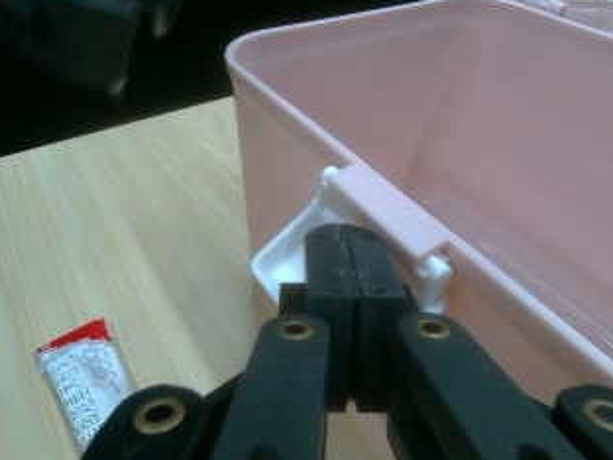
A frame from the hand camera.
From the viewpoint, pixel [350, 136] is farther than the white latch at [293, 254] by approximately thirteen centimetres.
The distance from the white latch at [293, 254] to pixel [350, 136] is fifteen centimetres.
Ranking pixel [93, 142] and pixel [181, 260] by depth, the farther comes out as pixel [93, 142].
The image puts pixel [401, 284] at a depth of eight centimetres.
The estimated depth of pixel [24, 138] from the camera is forty-one centimetres.
Of pixel [116, 136] and pixel [513, 307], the one sitting further away is pixel [116, 136].
